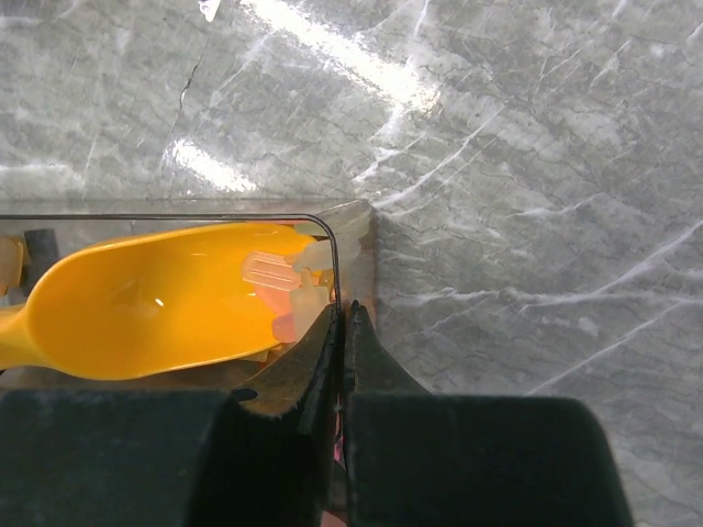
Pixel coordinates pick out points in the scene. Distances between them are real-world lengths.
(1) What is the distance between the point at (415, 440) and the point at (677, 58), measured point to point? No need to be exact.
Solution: ~0.17 m
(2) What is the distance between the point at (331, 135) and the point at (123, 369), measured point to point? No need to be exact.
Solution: ~0.13 m
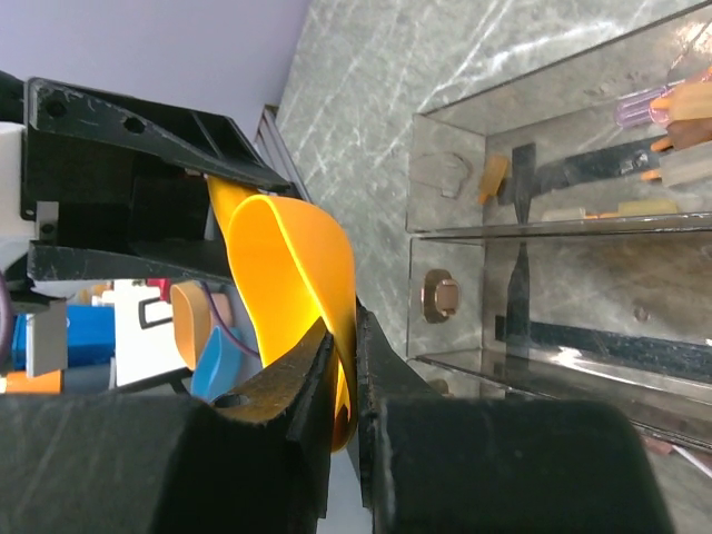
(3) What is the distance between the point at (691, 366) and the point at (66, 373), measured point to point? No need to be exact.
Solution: ~2.76 m
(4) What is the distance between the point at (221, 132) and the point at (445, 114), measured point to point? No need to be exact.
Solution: ~0.14 m
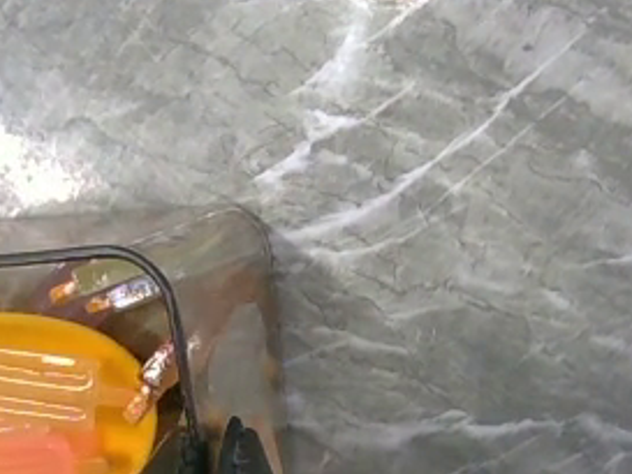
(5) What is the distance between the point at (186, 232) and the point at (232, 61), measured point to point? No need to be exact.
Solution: ~0.03 m
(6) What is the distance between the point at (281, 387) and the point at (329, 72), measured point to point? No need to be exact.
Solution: ~0.06 m
